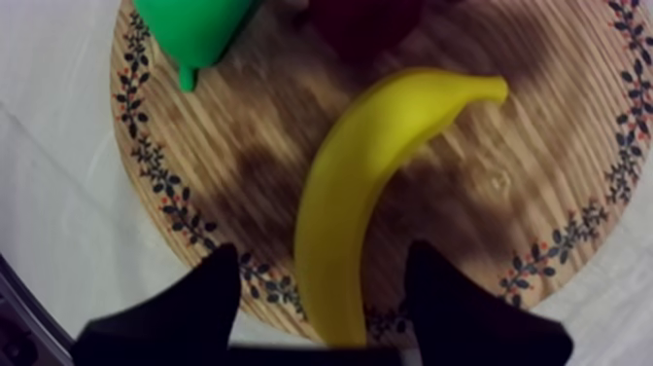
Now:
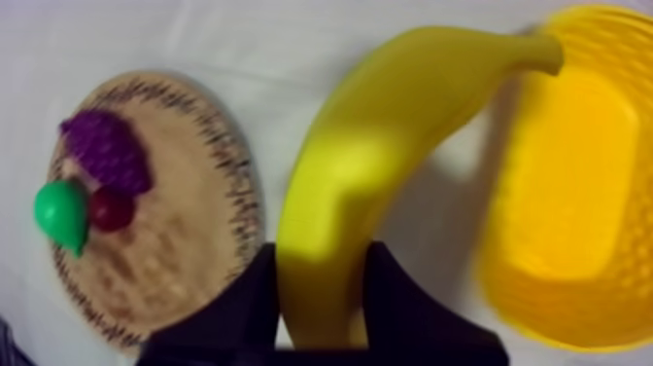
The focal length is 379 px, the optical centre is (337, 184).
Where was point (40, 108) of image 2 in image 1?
out of view
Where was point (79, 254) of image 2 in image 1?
[193, 83]
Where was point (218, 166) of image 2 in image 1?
[617, 28]
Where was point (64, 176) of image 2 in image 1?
out of view
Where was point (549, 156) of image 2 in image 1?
out of view
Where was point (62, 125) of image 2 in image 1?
out of view
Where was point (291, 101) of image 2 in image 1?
out of view
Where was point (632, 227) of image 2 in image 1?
out of view
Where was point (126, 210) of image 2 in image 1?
[410, 15]
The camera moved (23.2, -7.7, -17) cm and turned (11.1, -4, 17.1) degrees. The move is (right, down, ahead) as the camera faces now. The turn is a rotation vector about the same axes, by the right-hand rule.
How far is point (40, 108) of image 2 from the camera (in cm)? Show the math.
Same point in image 1: out of view, so can't triangulate
Depth by eye: about 38.0 cm
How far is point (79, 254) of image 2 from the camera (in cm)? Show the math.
Same point in image 1: (193, 83)
Lens distortion: too large to triangulate
Depth by eye: about 36.3 cm
